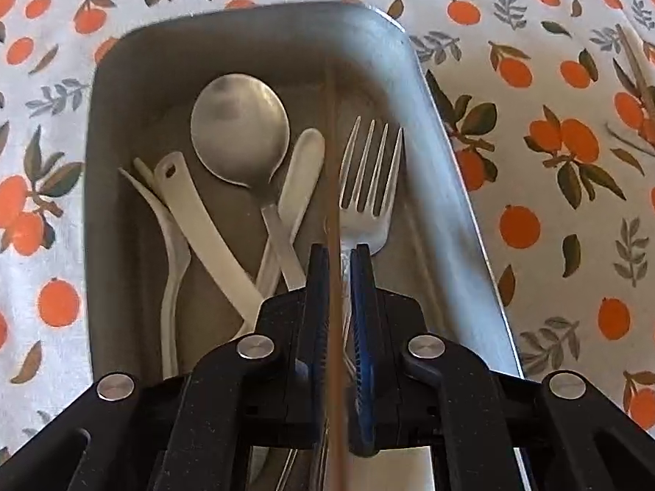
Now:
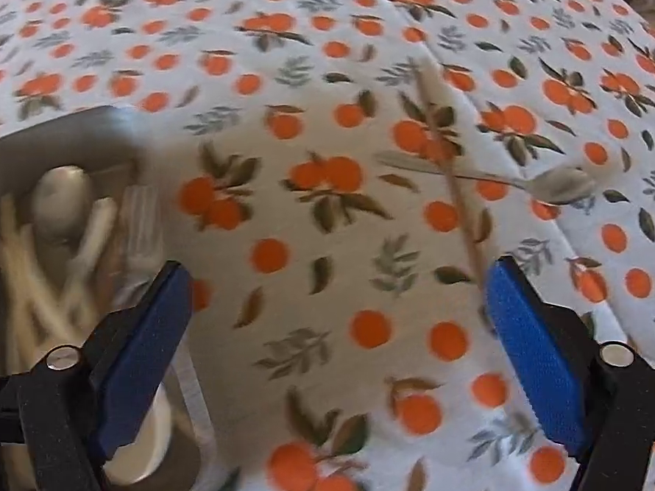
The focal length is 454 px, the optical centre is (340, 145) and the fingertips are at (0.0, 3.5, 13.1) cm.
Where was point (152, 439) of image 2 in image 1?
[414, 474]
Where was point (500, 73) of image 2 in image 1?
out of view
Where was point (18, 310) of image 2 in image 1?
[173, 280]
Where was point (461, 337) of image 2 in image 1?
out of view
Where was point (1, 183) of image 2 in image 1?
[145, 88]
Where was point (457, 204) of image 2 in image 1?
out of view
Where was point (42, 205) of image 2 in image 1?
[208, 126]
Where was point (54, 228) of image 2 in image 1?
[235, 162]
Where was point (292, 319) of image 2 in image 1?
[546, 306]
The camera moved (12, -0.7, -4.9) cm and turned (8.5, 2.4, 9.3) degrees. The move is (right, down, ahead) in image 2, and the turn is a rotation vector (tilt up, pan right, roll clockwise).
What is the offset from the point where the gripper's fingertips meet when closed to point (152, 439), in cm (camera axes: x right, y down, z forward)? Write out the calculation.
Match in image 1: (414, 474)
Lens distortion: too large to triangulate
Depth by eye ≈ 14.9 cm
Right of the camera ≈ -7.9 cm
Down from the camera ≈ 12.3 cm
Offset = (right, down, depth) − fingertips = (-7.9, 12.3, 14.9) − (0.0, 3.5, 13.1) = (-7.9, 8.8, 1.8) cm
Is that point where the fingertips would close? no
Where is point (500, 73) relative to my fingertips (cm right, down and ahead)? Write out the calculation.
Match in image 1: out of view, so can't triangulate
Depth by eye ≈ 34.3 cm
Right of the camera ≈ 12.7 cm
Down from the camera ≈ -5.7 cm
Offset = (right, down, depth) − fingertips = (12.7, -5.7, 34.3) − (0.0, 3.5, 13.1) = (12.7, -9.2, 21.2) cm
Is that point where the fingertips would close? no
